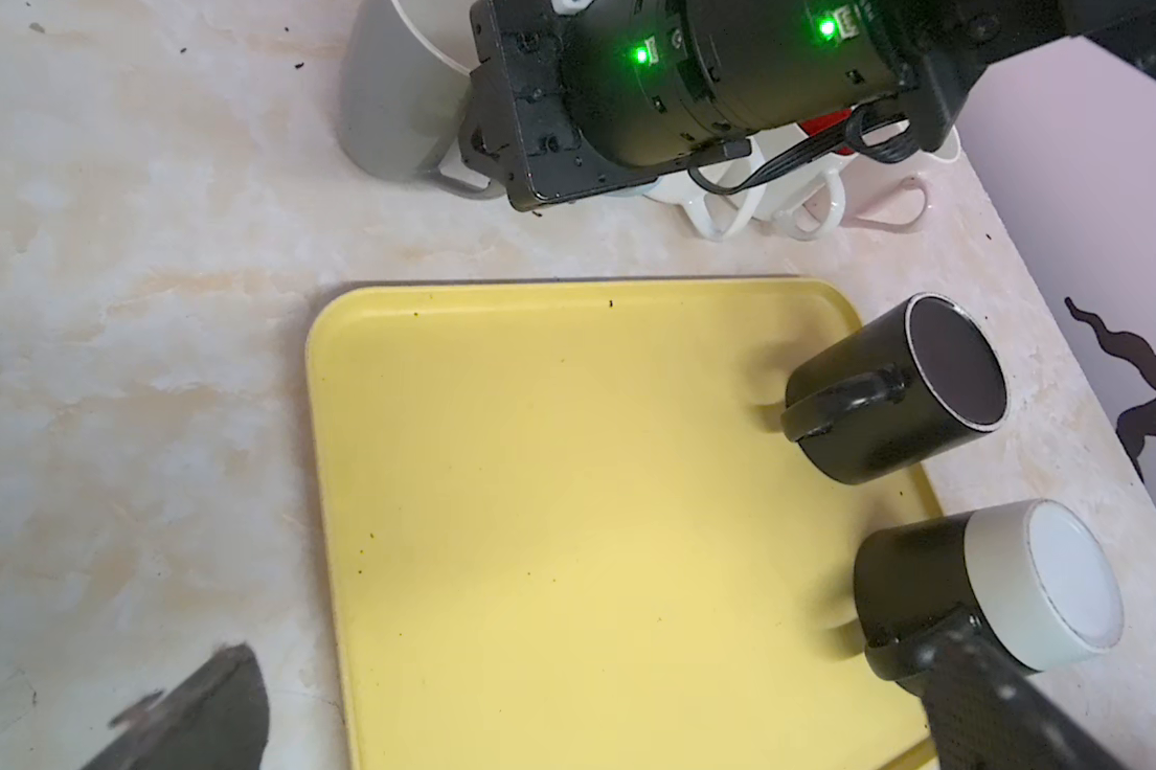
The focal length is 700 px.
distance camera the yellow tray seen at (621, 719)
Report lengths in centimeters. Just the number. 30.7
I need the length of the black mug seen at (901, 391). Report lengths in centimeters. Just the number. 11.9
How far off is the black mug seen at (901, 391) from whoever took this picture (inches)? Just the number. 14.7
